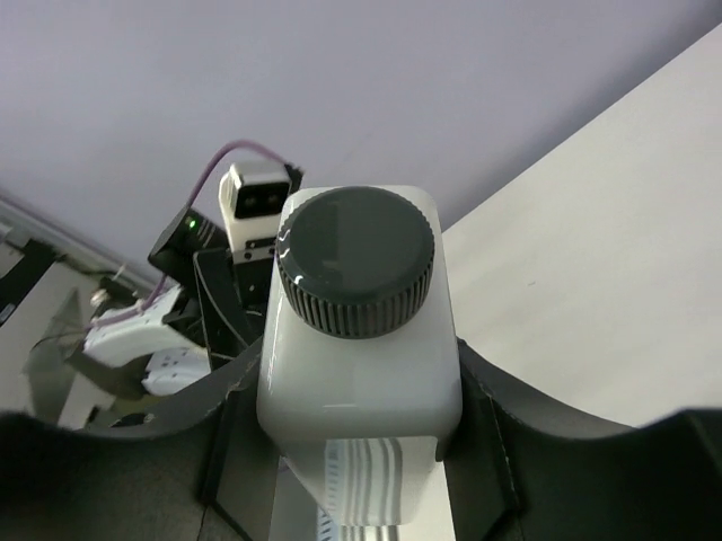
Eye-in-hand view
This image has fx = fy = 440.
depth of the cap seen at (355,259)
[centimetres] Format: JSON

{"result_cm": 8.9}

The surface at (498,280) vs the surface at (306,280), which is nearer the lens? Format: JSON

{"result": "surface at (306,280)"}

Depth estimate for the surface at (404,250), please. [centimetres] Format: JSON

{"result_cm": 9.0}

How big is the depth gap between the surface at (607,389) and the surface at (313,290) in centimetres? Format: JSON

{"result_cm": 36.4}

